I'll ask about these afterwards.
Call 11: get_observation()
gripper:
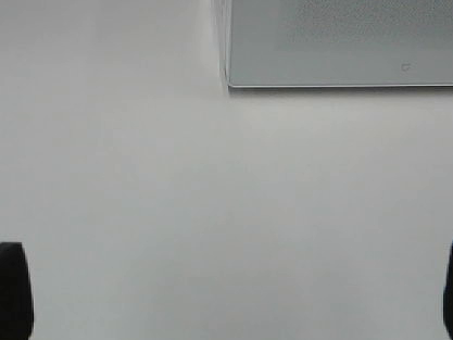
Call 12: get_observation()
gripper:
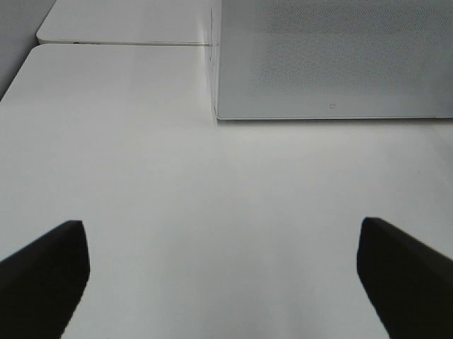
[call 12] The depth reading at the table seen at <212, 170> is 44.6 centimetres.
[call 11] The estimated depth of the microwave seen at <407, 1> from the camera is 41.5 centimetres.
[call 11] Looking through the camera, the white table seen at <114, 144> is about 46.4 centimetres away.
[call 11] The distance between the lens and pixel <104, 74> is 52.1 centimetres.
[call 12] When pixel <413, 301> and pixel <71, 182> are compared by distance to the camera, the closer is pixel <413, 301>.
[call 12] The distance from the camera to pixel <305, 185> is 43.0 centimetres.
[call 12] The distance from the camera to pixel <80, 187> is 42.5 centimetres.
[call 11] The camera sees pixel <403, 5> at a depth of 41.6 centimetres.
